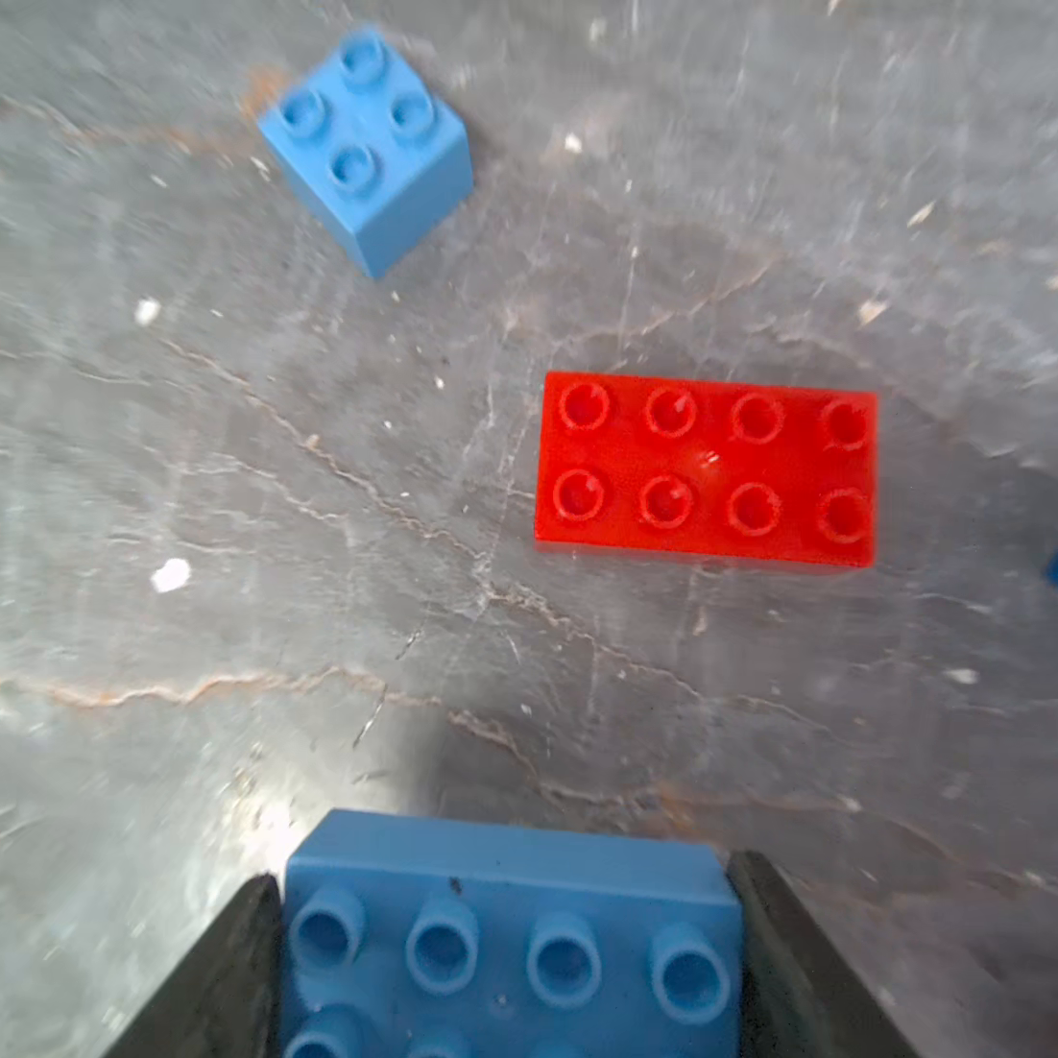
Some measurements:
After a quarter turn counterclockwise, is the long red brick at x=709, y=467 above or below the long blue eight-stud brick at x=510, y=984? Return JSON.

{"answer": "above"}

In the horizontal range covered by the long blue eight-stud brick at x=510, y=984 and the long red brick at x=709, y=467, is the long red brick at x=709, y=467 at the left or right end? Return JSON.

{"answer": "right"}

